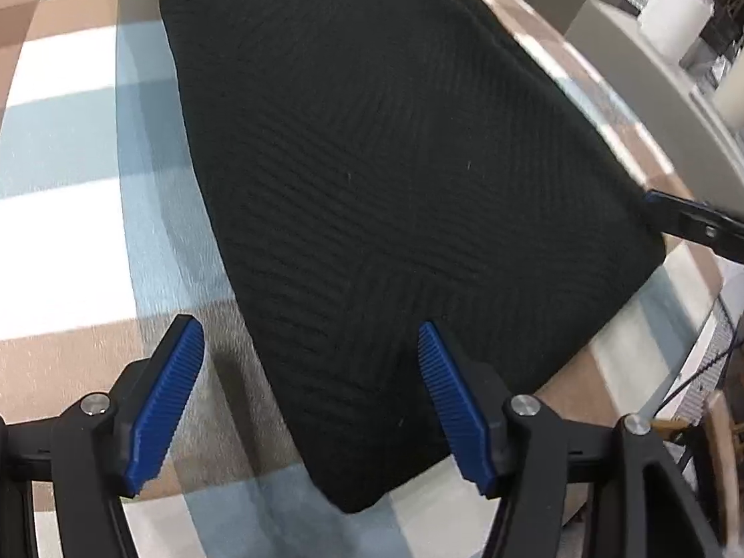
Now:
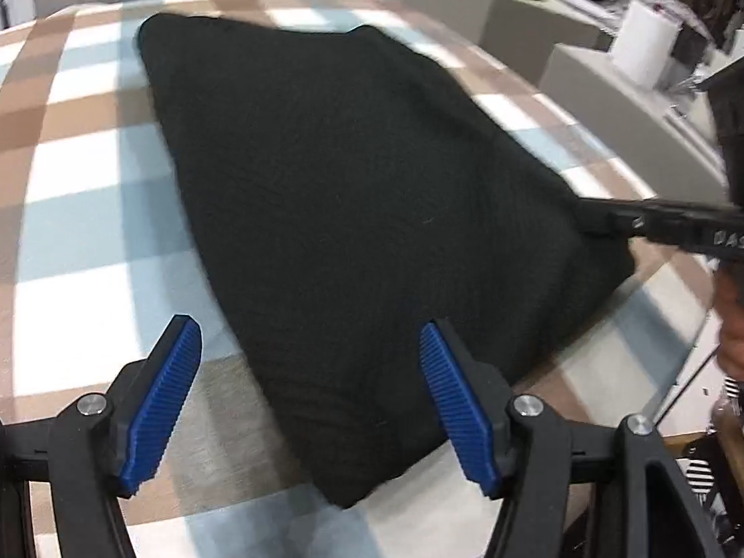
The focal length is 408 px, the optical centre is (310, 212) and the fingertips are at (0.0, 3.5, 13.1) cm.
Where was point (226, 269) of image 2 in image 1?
[228, 197]
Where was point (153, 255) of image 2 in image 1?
[149, 170]
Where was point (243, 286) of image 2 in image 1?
[247, 222]
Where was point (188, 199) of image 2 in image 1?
[191, 109]
